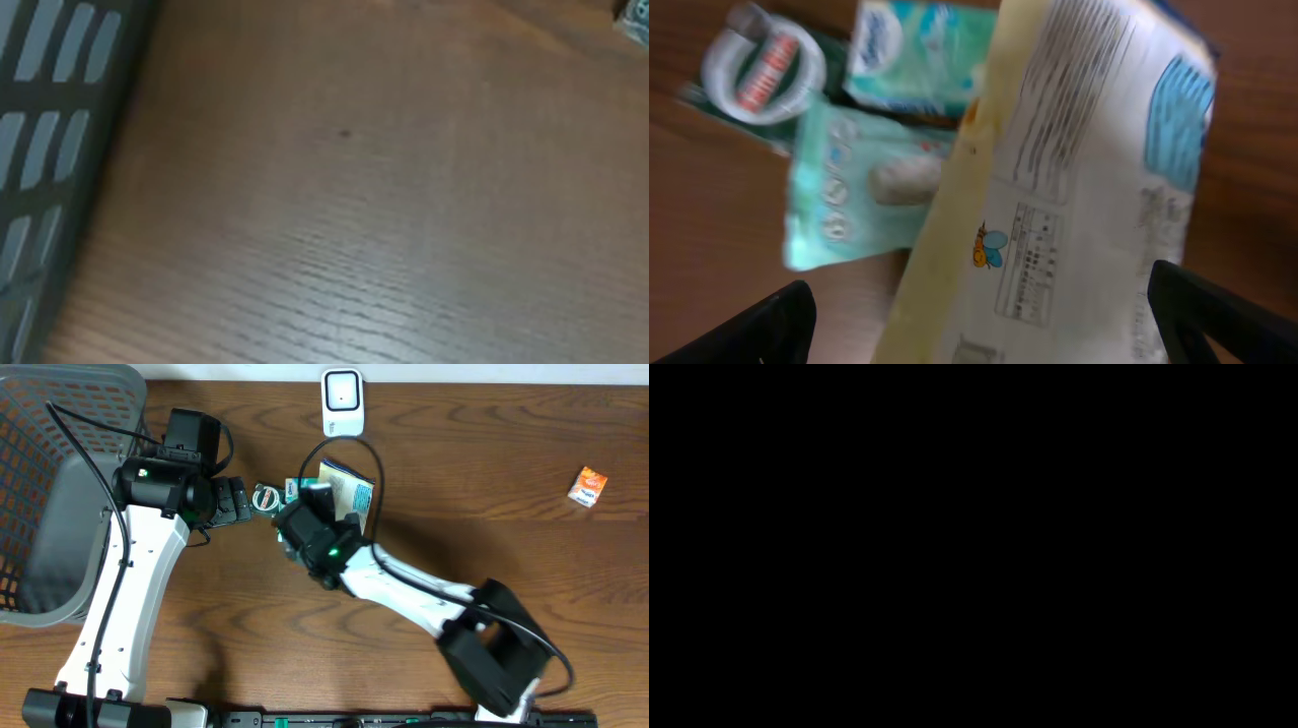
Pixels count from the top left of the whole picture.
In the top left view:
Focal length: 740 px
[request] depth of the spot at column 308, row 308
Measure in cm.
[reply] 31.5 centimetres
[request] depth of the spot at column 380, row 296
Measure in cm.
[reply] 30.8 centimetres
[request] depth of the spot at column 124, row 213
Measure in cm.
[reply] 33.0 centimetres
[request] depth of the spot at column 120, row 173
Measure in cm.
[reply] 32.9 centimetres
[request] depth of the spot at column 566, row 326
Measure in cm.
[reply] 29.2 centimetres
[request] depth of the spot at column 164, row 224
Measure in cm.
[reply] 32.7 centimetres
